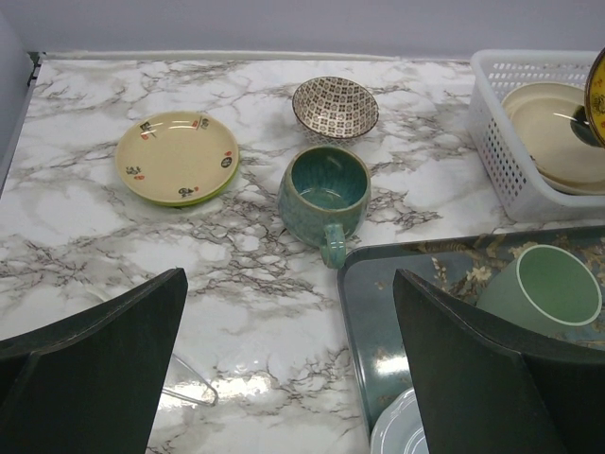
The grey crumb-strewn tray at (378, 311) to the dark teal mug at (324, 188), how far? approximately 16.9 cm
From this vantage point, how far off is the lime-rimmed cream plate at (177, 156)? approximately 48.6 cm
How far off is the pale green cup at (544, 284) from whoever took this picture? approximately 37.9 cm
Find the depth of the dark teal mug at (324, 188). approximately 47.9 cm
Q: distance between point (339, 16) and the lime-rimmed cream plate at (177, 156)? approximately 35.9 cm
distance camera the speckled bowl at (335, 105) approximately 54.0 cm
how about the grey crumb-strewn tray at (378, 311), is it farther than 30 cm from the camera yes
